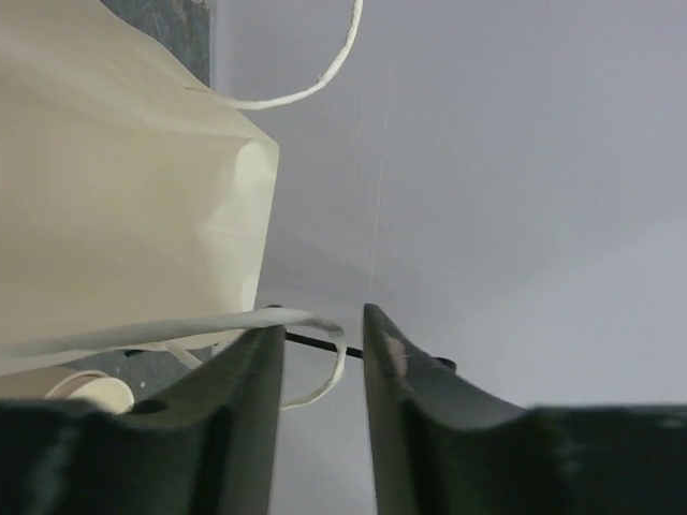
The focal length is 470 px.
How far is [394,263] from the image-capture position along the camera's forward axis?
2.042 feet

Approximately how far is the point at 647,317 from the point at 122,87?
579 mm

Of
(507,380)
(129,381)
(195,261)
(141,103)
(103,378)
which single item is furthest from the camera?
(507,380)

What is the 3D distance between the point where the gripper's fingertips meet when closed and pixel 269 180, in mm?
137

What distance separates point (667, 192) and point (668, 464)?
58.3cm

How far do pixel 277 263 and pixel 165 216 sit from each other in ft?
1.336

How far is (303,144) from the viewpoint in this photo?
2.047ft

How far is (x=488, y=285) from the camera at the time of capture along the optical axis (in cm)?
59.1

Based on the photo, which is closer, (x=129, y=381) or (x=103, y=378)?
(x=103, y=378)

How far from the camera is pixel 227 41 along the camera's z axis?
0.624 meters

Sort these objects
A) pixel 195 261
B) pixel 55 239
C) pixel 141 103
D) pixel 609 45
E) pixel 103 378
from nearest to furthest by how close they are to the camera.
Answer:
pixel 141 103, pixel 195 261, pixel 55 239, pixel 103 378, pixel 609 45

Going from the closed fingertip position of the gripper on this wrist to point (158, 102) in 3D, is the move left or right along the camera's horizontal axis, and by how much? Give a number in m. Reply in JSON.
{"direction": "left", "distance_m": 0.083}

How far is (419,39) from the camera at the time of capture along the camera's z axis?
55.1cm

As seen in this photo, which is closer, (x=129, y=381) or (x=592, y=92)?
(x=592, y=92)

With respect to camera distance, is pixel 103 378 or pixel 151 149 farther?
pixel 103 378

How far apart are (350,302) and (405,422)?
0.594 metres

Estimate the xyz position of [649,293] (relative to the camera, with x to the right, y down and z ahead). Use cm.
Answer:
(34.8, 4.1, 53.5)

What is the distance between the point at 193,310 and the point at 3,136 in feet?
0.667

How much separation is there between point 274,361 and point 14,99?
0.257m

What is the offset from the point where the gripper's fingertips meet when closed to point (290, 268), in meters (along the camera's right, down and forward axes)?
(-0.071, -0.003, 0.523)

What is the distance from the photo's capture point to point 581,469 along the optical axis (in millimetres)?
32

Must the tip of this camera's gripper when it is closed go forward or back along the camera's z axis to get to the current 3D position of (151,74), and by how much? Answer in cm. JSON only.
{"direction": "forward", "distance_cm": 3.8}

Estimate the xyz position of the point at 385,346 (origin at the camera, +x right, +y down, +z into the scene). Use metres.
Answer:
(0.009, 0.020, 0.106)

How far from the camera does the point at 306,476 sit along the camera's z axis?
2.486 ft

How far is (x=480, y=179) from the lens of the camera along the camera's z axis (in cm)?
56.5

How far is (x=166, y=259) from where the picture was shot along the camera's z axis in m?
0.269

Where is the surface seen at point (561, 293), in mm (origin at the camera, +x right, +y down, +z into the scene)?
(262, 43, 565)
